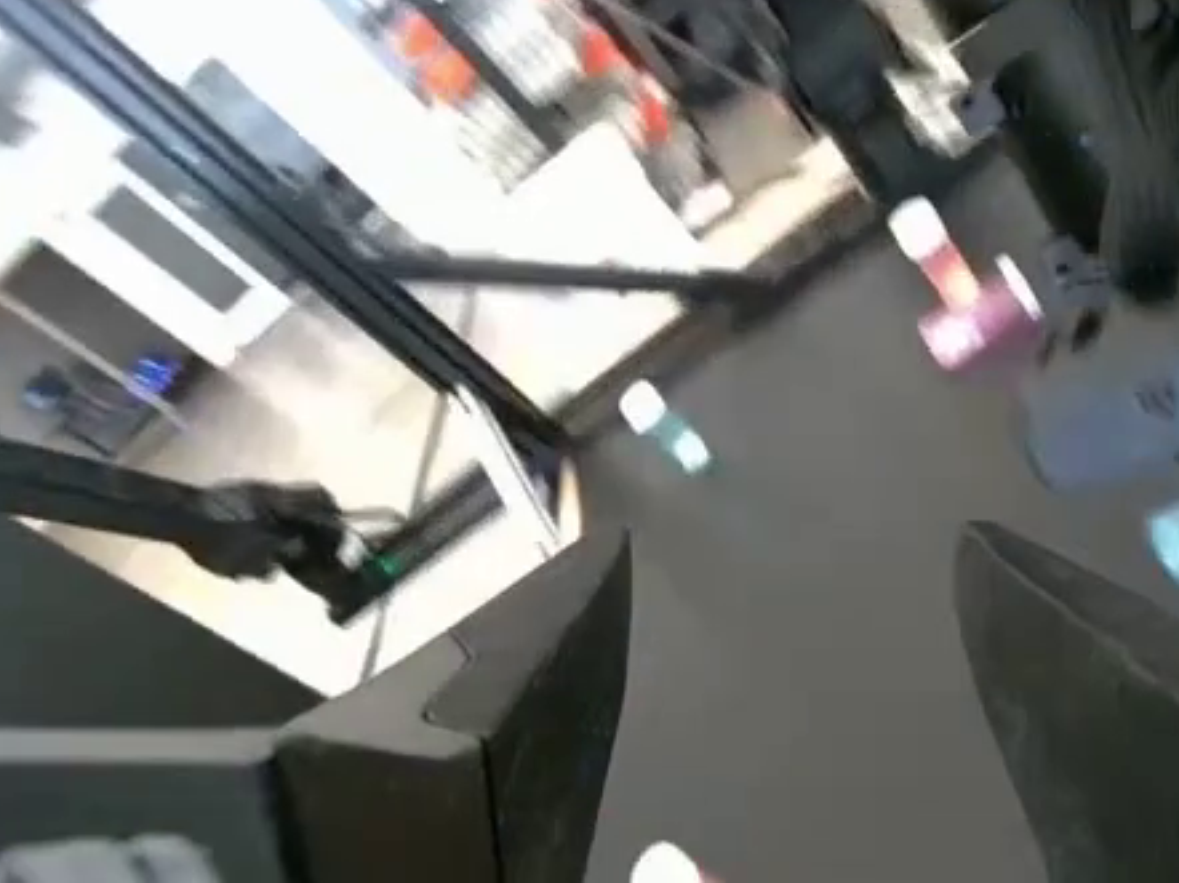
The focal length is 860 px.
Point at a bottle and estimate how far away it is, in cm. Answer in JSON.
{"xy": [646, 414], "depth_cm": 57.1}
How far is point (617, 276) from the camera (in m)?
0.648
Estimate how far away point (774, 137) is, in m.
3.096
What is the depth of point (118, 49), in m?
0.529
